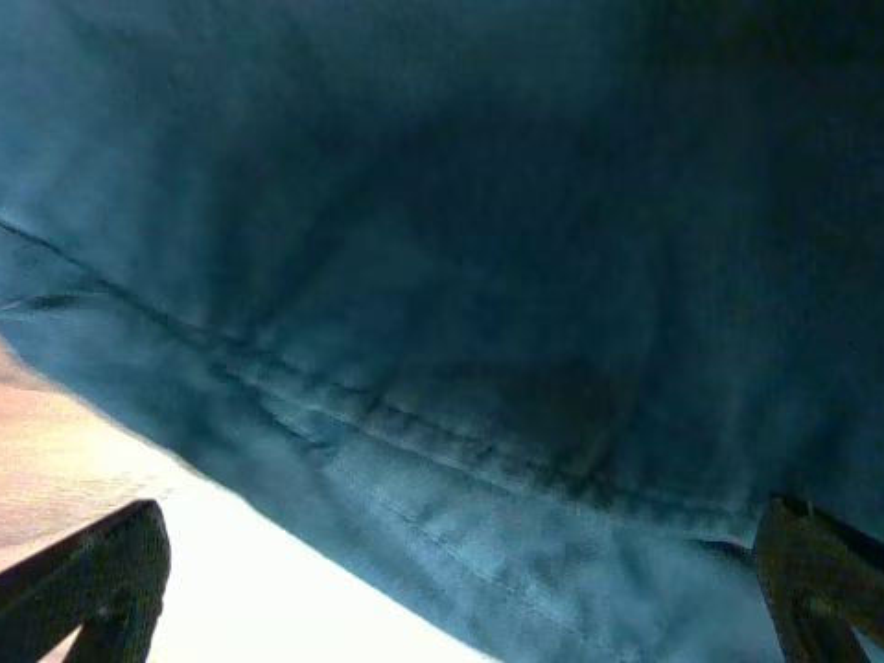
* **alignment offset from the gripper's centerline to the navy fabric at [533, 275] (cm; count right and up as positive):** (1.3, 3.6)
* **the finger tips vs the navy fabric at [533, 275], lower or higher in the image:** lower
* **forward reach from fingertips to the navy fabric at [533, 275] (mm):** 27
